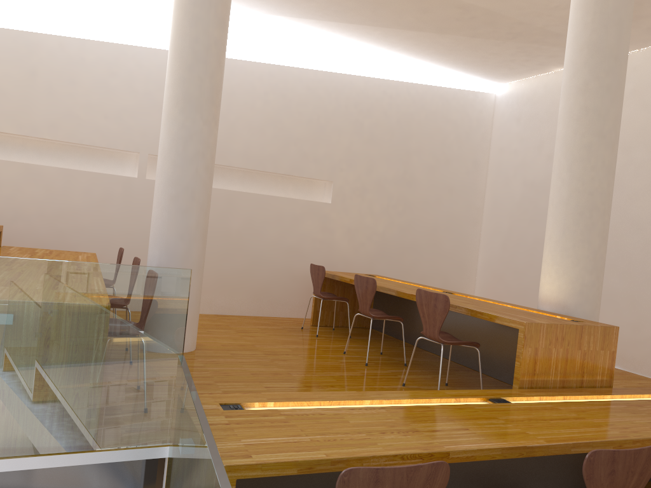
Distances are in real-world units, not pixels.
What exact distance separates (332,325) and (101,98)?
3357 mm

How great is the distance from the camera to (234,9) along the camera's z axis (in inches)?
231

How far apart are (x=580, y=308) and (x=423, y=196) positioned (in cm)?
342

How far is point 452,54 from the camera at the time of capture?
255 inches

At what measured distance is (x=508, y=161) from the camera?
23.6ft

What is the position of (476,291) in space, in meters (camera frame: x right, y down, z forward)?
(2.02, 0.63, 7.55)

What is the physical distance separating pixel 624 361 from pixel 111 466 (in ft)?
15.8

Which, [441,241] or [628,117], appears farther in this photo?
[441,241]

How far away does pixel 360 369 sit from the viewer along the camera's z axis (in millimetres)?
4293

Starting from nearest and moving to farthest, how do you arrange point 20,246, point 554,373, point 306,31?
point 554,373
point 20,246
point 306,31

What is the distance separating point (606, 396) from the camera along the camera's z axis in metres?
3.28

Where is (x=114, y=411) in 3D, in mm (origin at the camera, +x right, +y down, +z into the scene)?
(-875, 694, 2335)

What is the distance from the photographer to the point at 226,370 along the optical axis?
3851mm

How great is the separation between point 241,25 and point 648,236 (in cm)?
474

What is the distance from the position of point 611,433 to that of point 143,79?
5.20 m

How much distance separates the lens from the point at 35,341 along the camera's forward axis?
7.17 ft

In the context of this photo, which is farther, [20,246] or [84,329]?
[20,246]

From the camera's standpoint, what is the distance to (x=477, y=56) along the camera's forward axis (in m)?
6.44

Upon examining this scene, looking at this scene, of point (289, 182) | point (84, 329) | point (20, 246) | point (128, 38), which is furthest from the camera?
point (289, 182)

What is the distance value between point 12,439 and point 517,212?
6098 mm

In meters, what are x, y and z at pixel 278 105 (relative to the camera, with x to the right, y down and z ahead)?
(-0.54, -1.56, 6.37)

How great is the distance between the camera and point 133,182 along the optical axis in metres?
5.81
